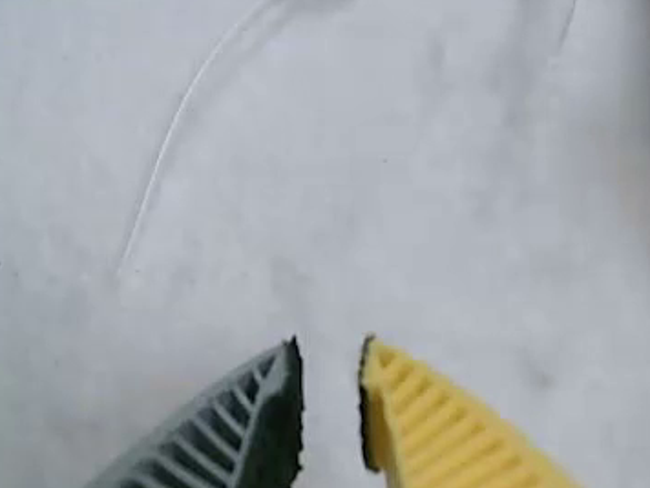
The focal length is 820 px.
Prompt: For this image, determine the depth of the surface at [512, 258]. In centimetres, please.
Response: Around 18.7 cm.

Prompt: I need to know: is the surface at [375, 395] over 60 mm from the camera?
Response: Yes.

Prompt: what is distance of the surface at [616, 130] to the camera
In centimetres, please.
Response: Around 19.4 cm.

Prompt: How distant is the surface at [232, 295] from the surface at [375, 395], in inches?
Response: Around 3.2 in.

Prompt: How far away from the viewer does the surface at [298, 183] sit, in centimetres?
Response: Around 21.0 cm.

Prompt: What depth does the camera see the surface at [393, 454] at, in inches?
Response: Around 4.4 in.

